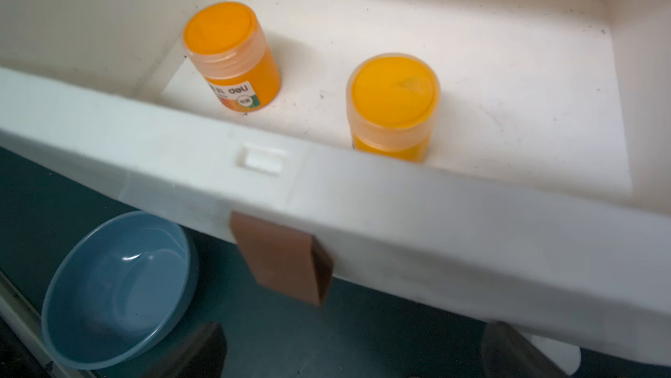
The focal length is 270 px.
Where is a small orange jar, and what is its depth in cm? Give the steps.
Location: (226, 44)
Edge pixels: (200, 72), (267, 42)
Apparent size = sqrt((267 - 200)^2 + (72 - 42)^2) = 73 px
True size ≈ 3.6 cm
Distance from the camera = focal length * true size / apparent size = 270 * 3.6 / 73 = 13.3 cm
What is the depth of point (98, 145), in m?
0.071
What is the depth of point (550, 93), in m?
0.144
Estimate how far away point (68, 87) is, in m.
0.079
